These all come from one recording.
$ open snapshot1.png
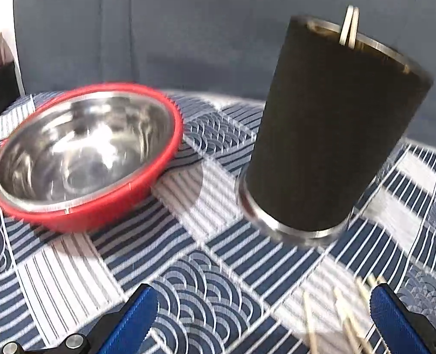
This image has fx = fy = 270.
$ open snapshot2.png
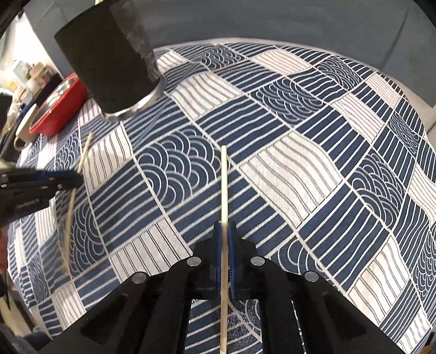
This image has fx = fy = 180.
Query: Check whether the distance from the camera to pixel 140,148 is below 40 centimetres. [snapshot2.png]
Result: Yes.
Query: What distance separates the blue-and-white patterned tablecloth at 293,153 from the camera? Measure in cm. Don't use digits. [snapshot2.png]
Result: Fifteen centimetres.
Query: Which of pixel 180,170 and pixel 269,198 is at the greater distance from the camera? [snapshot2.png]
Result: Pixel 180,170.
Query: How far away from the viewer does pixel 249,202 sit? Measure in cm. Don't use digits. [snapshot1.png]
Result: Twenty-three centimetres.
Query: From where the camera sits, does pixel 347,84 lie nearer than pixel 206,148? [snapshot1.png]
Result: Yes.
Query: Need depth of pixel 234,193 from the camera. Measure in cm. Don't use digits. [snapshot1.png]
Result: Twenty-five centimetres.
